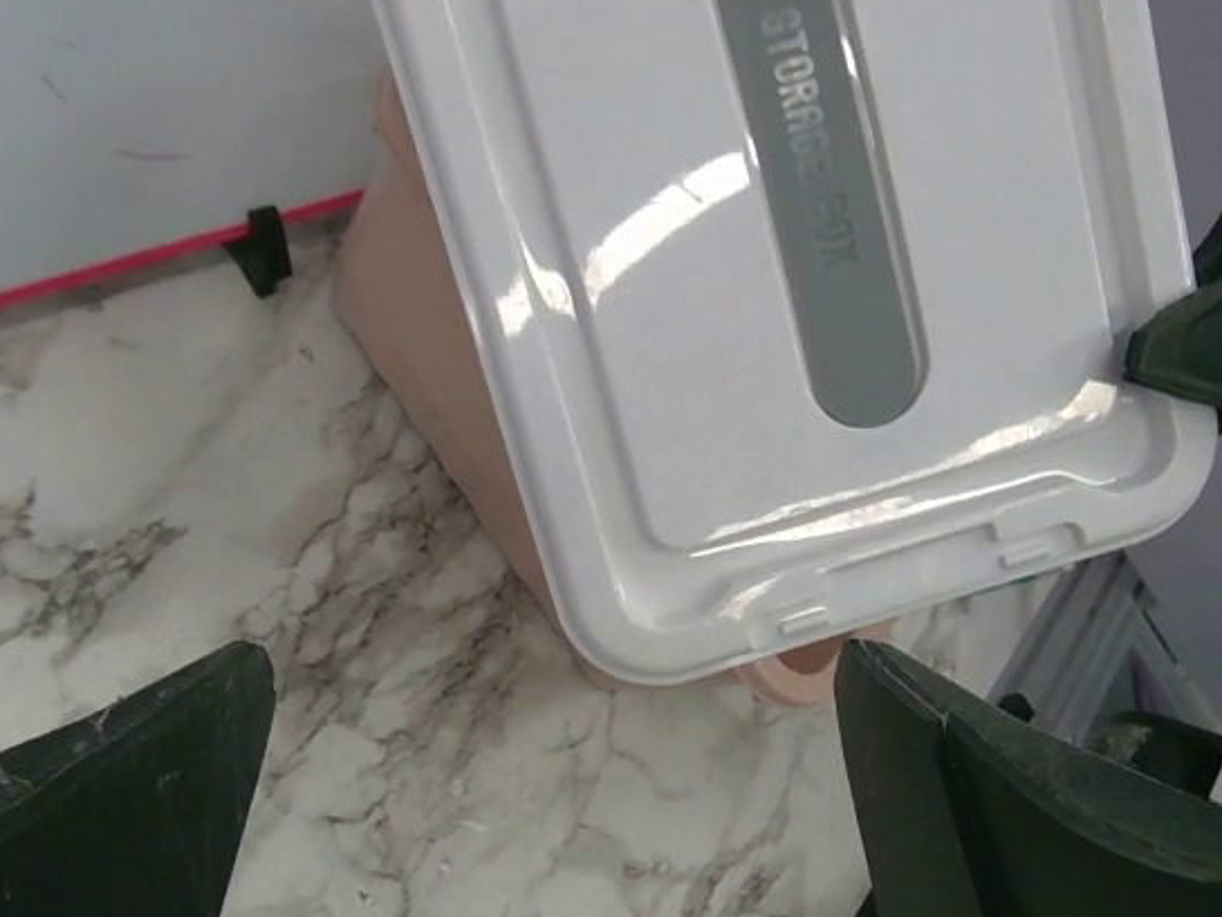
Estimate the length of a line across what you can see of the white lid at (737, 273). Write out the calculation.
Actual size ≈ 20.9 cm
Edges: (481, 350), (1168, 146)
Apparent size = √((1168 − 481)² + (350 − 146)²) = 717 px
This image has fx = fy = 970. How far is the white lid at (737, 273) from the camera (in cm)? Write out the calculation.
Distance from the camera = focal length × actual size / apparent size = 970 × 20.9 / 717 = 28.3 cm
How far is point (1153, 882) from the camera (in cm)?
6.7
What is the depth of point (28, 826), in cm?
8.3
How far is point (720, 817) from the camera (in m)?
0.515
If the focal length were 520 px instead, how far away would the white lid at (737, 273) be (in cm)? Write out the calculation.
Distance from the camera = focal length × actual size / apparent size = 520 × 20.9 / 717 = 15.2 cm
